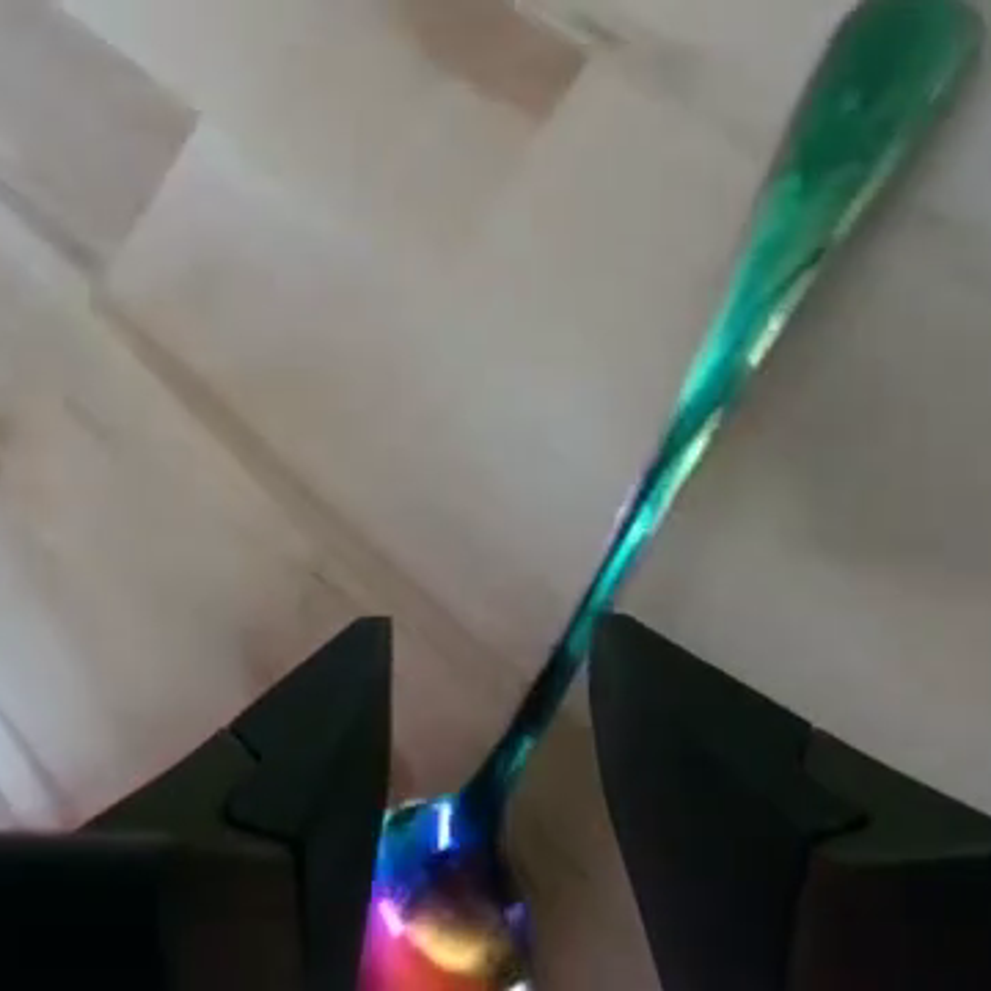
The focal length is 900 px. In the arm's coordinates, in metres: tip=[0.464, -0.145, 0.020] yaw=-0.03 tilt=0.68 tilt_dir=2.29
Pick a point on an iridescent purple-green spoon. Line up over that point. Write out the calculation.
Iridescent purple-green spoon: at (747, 331)
Where the gripper would land: (565, 654)
Error right in the picture ≈ 0.028 m
Error up in the picture ≈ 0.042 m
Picture right, in the arm's axes = (cos(yaw), sin(yaw)) = (cos(-0.03), sin(-0.03)) = (1.000, -0.030)
Picture up, in the arm's axes = (-sin(yaw), cos(yaw)) = (0.030, 1.000)
Move = error right × picture right + error up × picture up = 0.028 × (1.000, -0.030) + 0.042 × (0.030, 1.000) = (0.029, 0.041) m
New position = tip + move = (0.464, -0.145) + (0.029, 0.041) = (0.493, -0.104) m
Distance to move = √(0.029² + 0.041²) = 0.050 m
Lined up before the move (within 0.02 m)? 0.050 ≥ 0.02, so no
